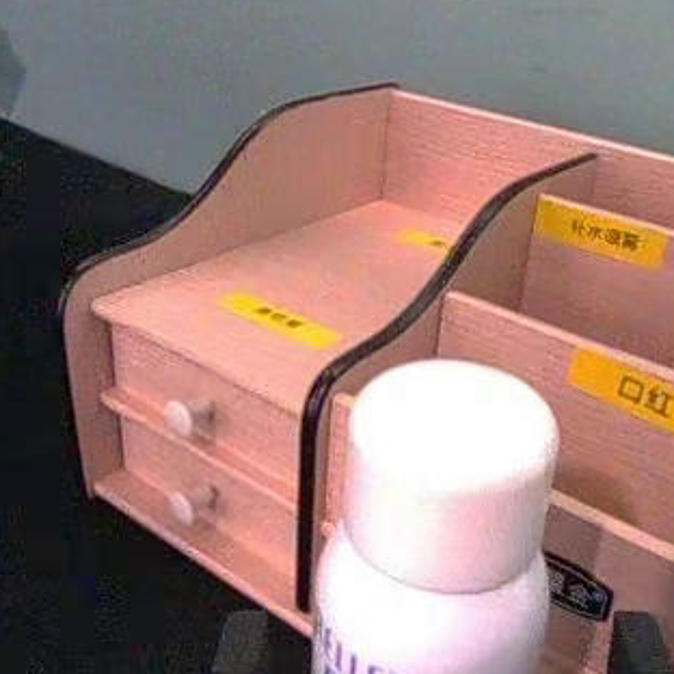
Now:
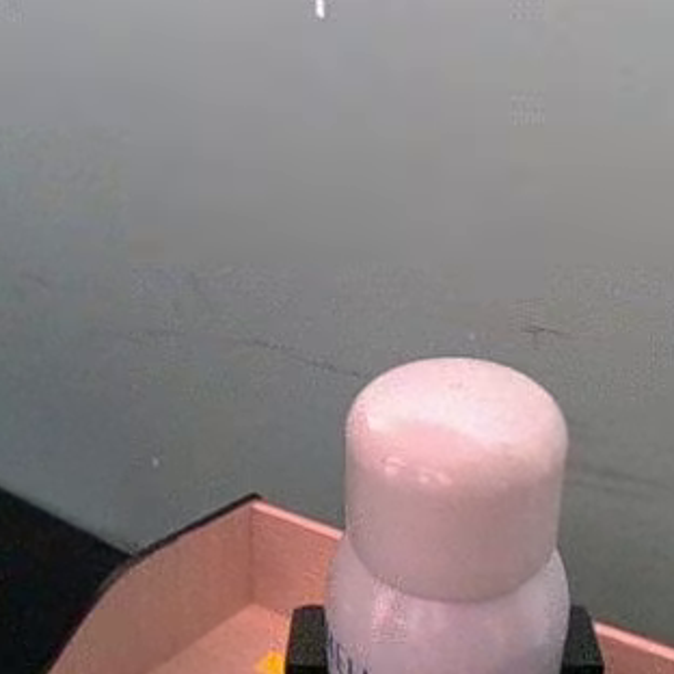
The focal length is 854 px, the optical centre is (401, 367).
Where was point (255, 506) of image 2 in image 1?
[395, 93]
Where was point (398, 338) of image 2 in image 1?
out of view
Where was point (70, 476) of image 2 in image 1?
[172, 140]
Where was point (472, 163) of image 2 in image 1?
out of view
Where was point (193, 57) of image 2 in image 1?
out of view
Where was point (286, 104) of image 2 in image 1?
out of view
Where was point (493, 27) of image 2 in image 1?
out of view
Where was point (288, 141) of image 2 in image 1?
out of view
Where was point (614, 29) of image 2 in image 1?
out of view
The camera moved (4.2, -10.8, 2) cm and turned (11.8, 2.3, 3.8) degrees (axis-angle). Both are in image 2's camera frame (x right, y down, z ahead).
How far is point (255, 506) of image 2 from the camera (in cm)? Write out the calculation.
In image 1: (395, 93)
Lens distortion: small
Corrected for the turn = (395, 93) rotated by (-11.8, -2.3, -3.8) degrees = (350, 279)
Shift in y = 279 - 506 = -227 px
Pixels from centre = 279 - 367 = -88 px
Depth = (focal length * move down - pixels from centre * move ahead) / shift = (854 * (-10.8) - (-88) * 2) / (-227) = (-9223.2 - (-176)) / (-227) = -9047.2 / (-227) = 39.9 cm
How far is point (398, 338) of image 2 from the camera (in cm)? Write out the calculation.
In image 1: out of view, so can't triangulate
Depth ~ 43.4 cm
